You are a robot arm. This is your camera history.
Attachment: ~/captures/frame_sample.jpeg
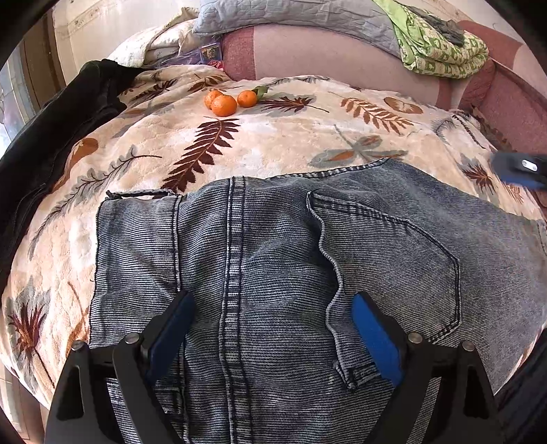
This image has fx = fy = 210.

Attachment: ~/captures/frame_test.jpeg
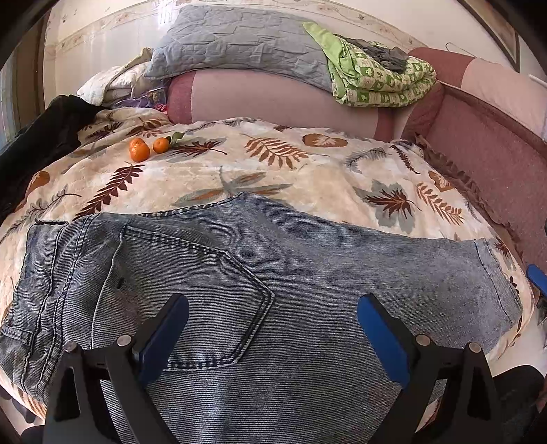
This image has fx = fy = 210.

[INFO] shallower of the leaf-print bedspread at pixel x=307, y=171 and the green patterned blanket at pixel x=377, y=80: leaf-print bedspread
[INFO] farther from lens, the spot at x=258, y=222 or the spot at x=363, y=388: spot at x=258, y=222
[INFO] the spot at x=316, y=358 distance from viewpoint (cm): 12
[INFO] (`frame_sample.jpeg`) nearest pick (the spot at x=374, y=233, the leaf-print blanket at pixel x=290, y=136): spot at x=374, y=233
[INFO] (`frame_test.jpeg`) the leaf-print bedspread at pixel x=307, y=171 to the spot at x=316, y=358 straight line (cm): 27
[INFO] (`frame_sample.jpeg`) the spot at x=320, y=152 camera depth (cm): 24
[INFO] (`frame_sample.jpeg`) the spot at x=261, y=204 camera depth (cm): 13
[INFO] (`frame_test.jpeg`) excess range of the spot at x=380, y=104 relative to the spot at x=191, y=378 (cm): 46
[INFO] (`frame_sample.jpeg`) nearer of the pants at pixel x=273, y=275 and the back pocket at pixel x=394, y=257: pants
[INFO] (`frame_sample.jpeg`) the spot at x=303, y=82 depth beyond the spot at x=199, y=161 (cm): 20
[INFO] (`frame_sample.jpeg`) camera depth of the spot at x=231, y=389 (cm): 7
